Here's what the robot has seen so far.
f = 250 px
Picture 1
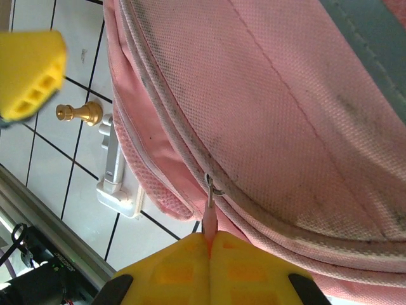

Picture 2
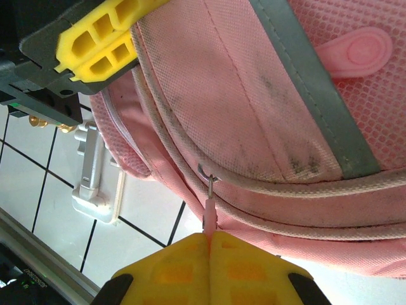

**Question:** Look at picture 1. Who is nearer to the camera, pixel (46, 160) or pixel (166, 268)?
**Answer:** Pixel (166, 268)

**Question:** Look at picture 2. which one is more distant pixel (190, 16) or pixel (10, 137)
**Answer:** Pixel (10, 137)

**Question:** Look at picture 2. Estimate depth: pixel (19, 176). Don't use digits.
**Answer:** Thirty-six centimetres

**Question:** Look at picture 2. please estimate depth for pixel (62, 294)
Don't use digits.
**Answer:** Thirty-three centimetres

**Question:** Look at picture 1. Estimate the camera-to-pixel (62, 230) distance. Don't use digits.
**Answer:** Thirty-seven centimetres

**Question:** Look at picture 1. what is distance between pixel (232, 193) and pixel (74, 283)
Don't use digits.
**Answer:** Thirty-six centimetres

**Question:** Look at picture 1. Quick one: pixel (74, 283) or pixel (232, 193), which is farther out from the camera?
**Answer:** Pixel (74, 283)

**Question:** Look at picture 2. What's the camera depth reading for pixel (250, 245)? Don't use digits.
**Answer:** Eight centimetres

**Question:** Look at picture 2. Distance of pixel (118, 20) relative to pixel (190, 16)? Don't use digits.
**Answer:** Three centimetres

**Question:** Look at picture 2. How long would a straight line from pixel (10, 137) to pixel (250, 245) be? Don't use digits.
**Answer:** Forty-one centimetres

